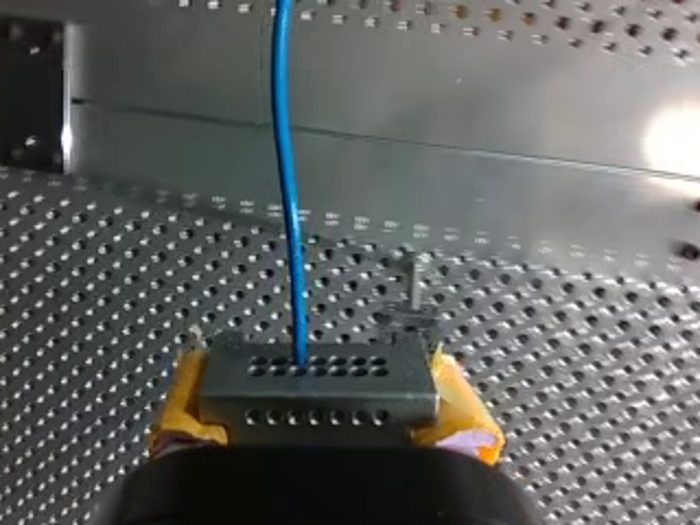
depth at the surface at column 14, row 27: 17 in
the surface at column 346, row 71 depth value: 17 in
the surface at column 617, row 436 depth from viewpoint: 18 in
viewer distance to the surface at column 449, row 25: 16 in
estimated 3D distance, the surface at column 587, row 425 to the surface at column 178, row 149: 13 in
measured depth of the surface at column 178, row 149: 17 in
the surface at column 587, row 425 distance from lens: 18 in
